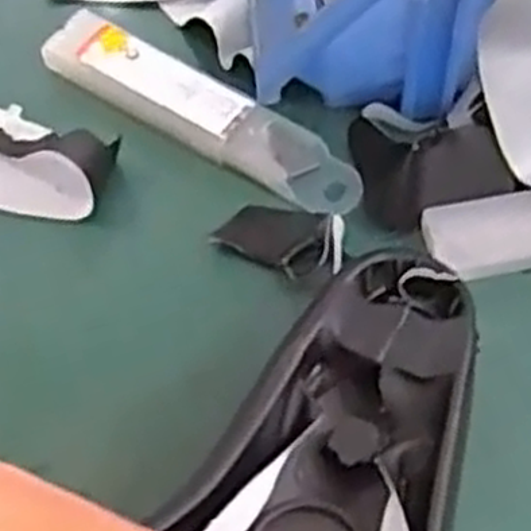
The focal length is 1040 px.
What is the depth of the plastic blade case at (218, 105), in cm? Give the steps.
Edge pixels: (52, 34), (359, 202)
True size ≈ 12.5 cm
Size in the image = √((359 − 52)² + (202 − 34)²) = 350 px
Distance from the camera = focal length × true size / size in the image = 1040 × 12.5 / 350 = 37.1 cm
